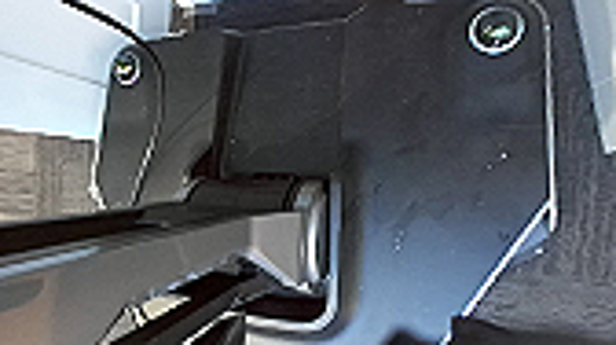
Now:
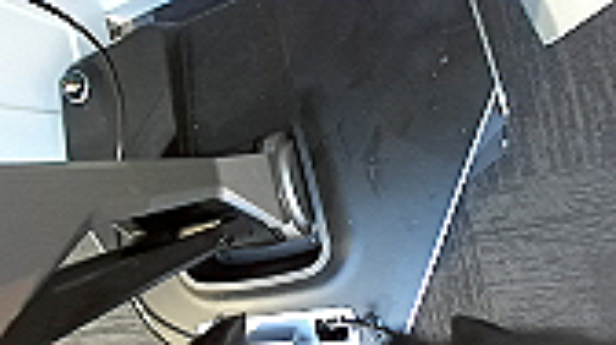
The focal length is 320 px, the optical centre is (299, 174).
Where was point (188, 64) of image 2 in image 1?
[241, 75]
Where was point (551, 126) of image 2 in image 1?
[587, 231]
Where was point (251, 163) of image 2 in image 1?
[283, 222]
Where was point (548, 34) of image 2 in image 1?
[611, 143]
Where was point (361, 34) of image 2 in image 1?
[424, 103]
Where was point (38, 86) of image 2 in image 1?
[91, 55]
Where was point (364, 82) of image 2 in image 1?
[414, 153]
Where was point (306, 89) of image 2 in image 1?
[353, 141]
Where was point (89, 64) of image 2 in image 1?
[146, 49]
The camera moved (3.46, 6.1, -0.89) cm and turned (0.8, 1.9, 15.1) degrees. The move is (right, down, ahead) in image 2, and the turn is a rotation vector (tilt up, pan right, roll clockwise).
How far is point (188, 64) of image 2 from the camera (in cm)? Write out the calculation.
In image 1: (241, 75)
Lens distortion: small
With the camera's turn undone = (241, 75) rotated by (-0.8, -1.9, -15.1) degrees = (207, 99)
Shift in y = 99 − 64 = 35 px
Pixels from centre = 99 − 174 = -75 px
Depth = (focal length × move down − pixels from centre × move ahead) ÷ shift = (320 × 6.1 − (-75) × (-0.89)) ÷ 35 = (1952 − 66.75) ÷ 35 = 1885.25 ÷ 35 = 53.9 cm
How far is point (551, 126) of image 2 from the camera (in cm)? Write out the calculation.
In image 1: (587, 231)
Lens distortion: small
With the camera's turn undone = (587, 231) rotated by (-0.8, -1.9, -15.1) degrees = (574, 160)
Shift in y = 160 − 126 = 34 px
Pixels from centre = 160 − 174 = -14 px
Depth = (focal length × move down − pixels from centre × move ahead) ÷ shift = (320 × 6.1 − (-14) × (-0.89)) ÷ 34 = (1952 − 12.46) ÷ 34 = 1939.54 ÷ 34 = 57.0 cm
